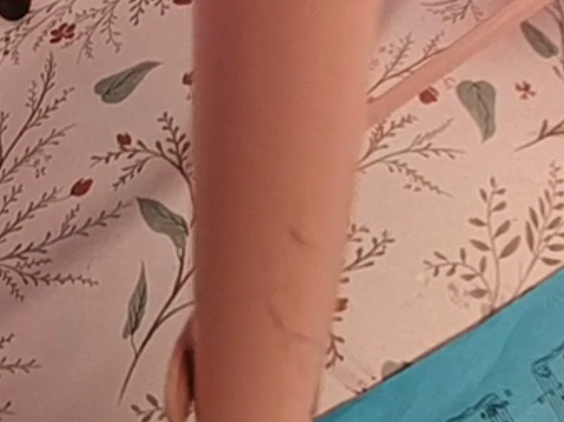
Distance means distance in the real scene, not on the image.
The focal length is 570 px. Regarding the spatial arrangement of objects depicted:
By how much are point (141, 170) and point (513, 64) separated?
0.18 metres

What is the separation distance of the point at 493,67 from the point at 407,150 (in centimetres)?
6.8

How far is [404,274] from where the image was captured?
0.20 metres

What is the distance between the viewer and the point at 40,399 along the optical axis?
18.3 centimetres

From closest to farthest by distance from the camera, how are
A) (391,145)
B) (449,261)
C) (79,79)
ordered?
(449,261) → (391,145) → (79,79)

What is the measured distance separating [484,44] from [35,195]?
0.22 metres

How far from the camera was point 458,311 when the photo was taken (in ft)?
0.65

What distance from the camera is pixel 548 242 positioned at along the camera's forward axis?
8.23 inches

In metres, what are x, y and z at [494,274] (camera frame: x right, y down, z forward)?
(0.080, 0.023, 0.203)

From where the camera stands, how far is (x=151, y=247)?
0.21 metres

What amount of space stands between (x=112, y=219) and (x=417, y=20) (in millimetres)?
172

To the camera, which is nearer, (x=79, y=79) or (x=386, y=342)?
(x=386, y=342)

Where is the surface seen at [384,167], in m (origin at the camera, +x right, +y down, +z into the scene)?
(0.041, -0.017, 0.226)

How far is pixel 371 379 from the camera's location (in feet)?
0.61

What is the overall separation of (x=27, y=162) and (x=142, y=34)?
0.09 metres

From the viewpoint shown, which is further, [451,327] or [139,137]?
[139,137]

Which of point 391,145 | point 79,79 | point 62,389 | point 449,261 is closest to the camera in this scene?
point 62,389

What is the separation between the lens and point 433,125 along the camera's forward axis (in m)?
0.23

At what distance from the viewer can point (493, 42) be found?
25.6 centimetres

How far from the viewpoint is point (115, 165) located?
0.750 feet

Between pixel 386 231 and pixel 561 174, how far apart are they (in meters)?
0.08

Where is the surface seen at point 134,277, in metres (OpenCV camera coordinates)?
(-0.055, 0.025, 0.205)

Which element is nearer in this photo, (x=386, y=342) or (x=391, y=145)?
(x=386, y=342)
